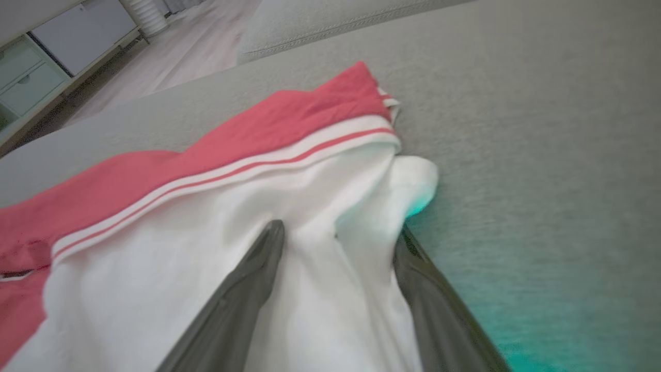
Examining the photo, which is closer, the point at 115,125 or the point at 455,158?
the point at 455,158

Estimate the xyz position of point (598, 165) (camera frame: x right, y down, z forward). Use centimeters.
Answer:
(10.0, -1.5, 9.0)

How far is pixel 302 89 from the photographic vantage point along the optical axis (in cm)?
17.4

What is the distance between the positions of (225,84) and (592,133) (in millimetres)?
249

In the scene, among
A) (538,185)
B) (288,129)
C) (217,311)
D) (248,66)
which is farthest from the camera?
(248,66)

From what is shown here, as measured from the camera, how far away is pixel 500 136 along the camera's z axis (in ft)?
0.357

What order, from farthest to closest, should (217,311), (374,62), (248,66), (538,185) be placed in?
(248,66) > (374,62) > (538,185) > (217,311)

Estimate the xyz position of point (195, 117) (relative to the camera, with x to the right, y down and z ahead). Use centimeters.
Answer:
(-10.5, -6.9, 19.6)

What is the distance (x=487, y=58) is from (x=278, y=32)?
37.1cm

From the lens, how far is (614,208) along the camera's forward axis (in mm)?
81

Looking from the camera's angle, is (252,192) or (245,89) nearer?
(252,192)

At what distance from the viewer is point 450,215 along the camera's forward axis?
94mm

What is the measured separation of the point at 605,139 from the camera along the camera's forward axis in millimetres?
96

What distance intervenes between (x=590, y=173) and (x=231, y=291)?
5.12 inches

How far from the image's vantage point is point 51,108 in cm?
164.4

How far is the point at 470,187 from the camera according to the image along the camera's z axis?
98mm

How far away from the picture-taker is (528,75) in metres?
0.127

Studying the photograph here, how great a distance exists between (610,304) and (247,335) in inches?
4.07

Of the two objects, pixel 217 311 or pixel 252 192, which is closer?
pixel 217 311

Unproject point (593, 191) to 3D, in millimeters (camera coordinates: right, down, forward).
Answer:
(92, -5, 86)

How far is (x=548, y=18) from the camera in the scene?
0.530ft

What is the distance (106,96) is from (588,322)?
242.2 cm

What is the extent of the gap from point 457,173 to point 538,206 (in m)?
0.030
